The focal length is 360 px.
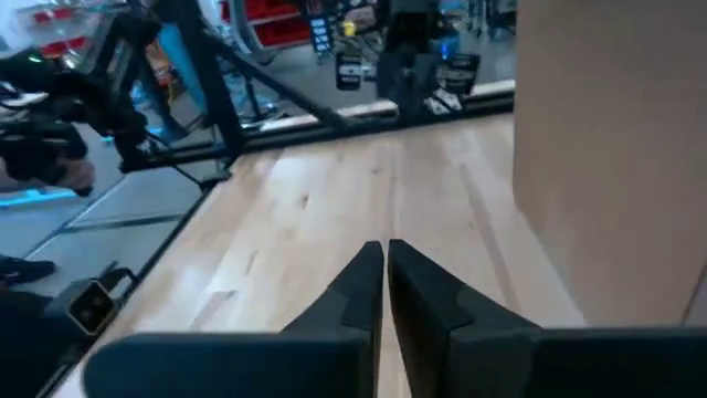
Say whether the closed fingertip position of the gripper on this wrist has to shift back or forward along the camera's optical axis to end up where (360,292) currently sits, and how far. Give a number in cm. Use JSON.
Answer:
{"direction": "back", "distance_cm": 3.7}

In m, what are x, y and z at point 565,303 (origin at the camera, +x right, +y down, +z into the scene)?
(0.178, 0.086, 0.299)

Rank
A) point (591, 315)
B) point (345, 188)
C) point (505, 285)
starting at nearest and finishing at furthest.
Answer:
point (591, 315)
point (505, 285)
point (345, 188)

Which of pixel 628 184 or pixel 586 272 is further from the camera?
pixel 586 272

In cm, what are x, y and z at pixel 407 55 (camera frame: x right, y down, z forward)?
(6.8, -18.1, 44.9)

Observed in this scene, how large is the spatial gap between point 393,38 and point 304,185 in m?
0.267

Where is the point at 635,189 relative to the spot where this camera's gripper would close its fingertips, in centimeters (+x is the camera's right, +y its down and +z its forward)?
(14.5, -2.5, 8.7)

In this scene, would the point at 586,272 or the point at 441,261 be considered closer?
the point at 586,272

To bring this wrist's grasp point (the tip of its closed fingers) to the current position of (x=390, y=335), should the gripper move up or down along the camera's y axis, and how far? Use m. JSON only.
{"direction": "down", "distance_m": 0.099}

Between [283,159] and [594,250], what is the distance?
0.565 metres

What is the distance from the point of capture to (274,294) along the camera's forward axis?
0.383 metres

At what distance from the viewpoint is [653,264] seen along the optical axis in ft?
0.622

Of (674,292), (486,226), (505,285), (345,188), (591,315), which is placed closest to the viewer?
(674,292)

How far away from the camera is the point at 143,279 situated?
456 mm

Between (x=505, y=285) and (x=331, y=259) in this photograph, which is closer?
(x=505, y=285)

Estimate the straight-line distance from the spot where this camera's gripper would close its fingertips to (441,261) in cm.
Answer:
28.1

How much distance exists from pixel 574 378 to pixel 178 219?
2.018 feet

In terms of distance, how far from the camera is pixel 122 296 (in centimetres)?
41.7

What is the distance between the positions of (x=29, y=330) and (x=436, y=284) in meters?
0.461

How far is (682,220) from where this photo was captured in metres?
0.165

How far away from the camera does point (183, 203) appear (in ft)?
2.027

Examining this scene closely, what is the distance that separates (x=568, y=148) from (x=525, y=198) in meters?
0.125

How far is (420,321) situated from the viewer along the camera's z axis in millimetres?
70

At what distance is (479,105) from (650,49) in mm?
540

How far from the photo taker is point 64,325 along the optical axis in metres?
0.354

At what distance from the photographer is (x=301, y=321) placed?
6.2 cm

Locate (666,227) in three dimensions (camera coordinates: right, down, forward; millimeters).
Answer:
(156, 13, 176)
